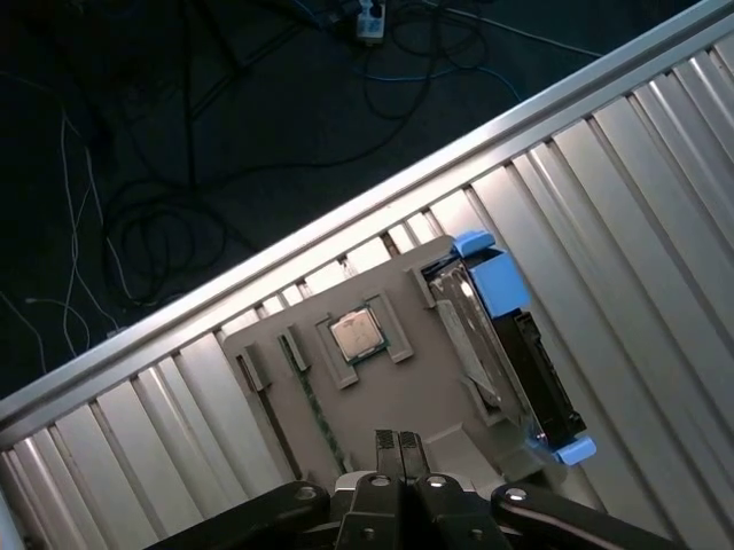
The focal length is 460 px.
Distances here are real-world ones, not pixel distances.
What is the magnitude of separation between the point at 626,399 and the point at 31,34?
172.1cm

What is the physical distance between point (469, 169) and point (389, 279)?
11.5 centimetres

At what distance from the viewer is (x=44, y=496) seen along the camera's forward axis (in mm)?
367

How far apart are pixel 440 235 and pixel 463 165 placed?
0.063 meters

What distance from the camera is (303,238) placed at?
37.8 centimetres

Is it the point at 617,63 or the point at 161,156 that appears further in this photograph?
the point at 161,156

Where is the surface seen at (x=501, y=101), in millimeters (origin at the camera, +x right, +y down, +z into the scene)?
(382, -509, 1277)

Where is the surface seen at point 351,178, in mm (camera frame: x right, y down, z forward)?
(-42, -285, 1255)

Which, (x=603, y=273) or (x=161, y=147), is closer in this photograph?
(x=603, y=273)

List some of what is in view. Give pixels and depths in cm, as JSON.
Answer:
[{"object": "disk", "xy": [536, 379], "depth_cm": 21.4}, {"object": "grey holder", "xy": [403, 394], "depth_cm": 35.9}, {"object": "processor chip", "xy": [353, 335], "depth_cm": 35.1}]

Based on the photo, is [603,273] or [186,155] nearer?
[603,273]

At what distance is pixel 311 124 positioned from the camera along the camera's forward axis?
1268 millimetres

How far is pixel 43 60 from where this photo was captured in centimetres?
130.4

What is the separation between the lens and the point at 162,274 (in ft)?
4.101

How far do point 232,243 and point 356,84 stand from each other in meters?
0.567

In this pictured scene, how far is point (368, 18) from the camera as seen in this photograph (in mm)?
1258

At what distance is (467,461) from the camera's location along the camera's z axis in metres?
0.281

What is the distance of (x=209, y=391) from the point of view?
37.1 centimetres
